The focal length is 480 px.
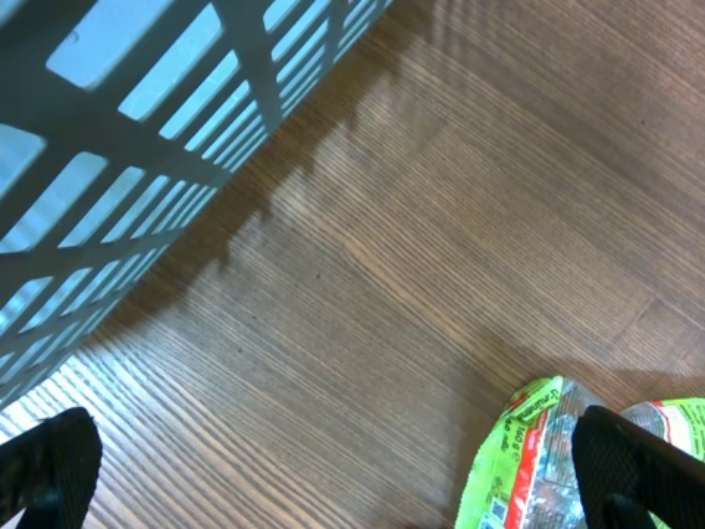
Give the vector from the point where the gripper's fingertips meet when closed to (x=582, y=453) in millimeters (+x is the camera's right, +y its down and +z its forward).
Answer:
(49, 3, -1)

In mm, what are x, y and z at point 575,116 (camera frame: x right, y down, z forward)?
(132, -88, 287)

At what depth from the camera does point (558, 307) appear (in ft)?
0.950

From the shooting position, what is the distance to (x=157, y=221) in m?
0.189

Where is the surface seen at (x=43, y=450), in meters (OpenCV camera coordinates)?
(-0.051, 0.031, 0.077)

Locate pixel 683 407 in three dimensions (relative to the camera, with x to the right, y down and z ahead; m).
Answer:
(0.190, 0.082, 0.276)

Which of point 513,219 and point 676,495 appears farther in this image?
point 513,219

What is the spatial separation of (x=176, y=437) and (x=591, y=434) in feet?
0.849

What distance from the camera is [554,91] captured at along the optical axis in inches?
11.26

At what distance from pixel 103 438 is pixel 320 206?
0.637 feet

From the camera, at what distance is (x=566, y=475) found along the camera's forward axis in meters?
0.256

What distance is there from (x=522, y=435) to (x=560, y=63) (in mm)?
216

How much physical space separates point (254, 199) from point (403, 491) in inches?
7.82

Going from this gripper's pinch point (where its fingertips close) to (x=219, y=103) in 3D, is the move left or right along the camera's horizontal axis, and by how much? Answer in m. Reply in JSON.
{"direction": "left", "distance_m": 0.038}

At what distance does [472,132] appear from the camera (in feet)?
0.936

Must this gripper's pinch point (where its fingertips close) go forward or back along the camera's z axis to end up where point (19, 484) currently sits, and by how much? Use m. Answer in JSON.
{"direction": "back", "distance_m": 0.024}

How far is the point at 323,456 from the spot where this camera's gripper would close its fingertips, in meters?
0.211

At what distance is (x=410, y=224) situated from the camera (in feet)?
0.938

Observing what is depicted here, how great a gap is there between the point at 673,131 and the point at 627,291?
0.099m

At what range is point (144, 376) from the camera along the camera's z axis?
0.934 feet

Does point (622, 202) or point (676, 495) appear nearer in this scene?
point (676, 495)

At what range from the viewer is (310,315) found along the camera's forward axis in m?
0.286

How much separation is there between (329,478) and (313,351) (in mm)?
78

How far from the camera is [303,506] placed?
0.289m
